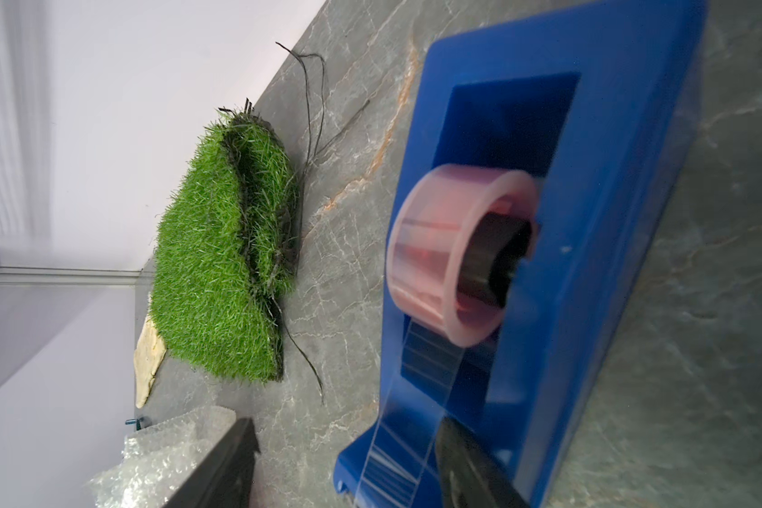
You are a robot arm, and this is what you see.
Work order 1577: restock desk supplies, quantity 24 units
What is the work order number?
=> The work order number is 1577.
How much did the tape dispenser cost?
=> The photo doesn't show what it cost, so I can't tell.
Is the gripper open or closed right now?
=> It is open, with a clear gap between its two fingers.
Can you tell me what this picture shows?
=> A blue tape dispenser holding a roll of tape sits on a grey, veined surface near a piece of artificial grass and some clear plastic wrapping, with dark gripper fingers at the bottom edge.
how should u move the fingers to reach the pink roll seen at x=437, y=250 (side, height, depth)
I need it in inches. Answer in a sentence.
=> Shift 0.8 in to the right, 2.3 in up and 0.1 in forward.
